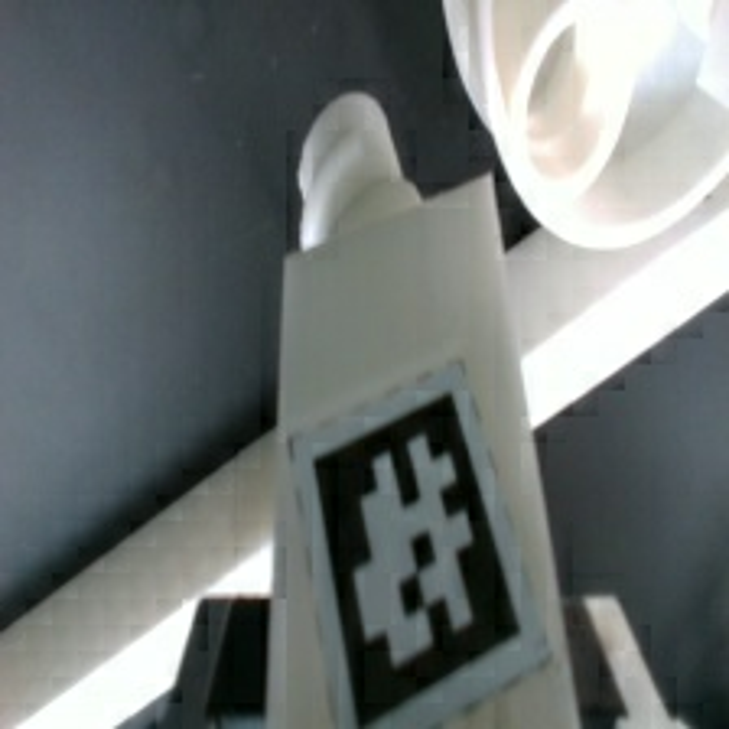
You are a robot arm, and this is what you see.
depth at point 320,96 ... 151 millimeters.
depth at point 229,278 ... 167 millimeters.
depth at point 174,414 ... 182 millimeters.
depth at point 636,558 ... 271 millimeters.
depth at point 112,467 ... 185 millimeters.
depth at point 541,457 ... 227 millimeters.
